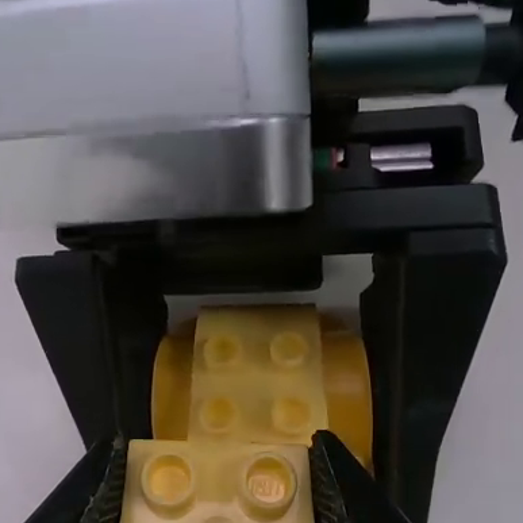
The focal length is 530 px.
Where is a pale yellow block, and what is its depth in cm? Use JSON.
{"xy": [256, 360], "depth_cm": 11.8}
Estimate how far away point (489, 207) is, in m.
0.097
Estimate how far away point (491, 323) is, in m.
0.171
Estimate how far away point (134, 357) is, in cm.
12.1
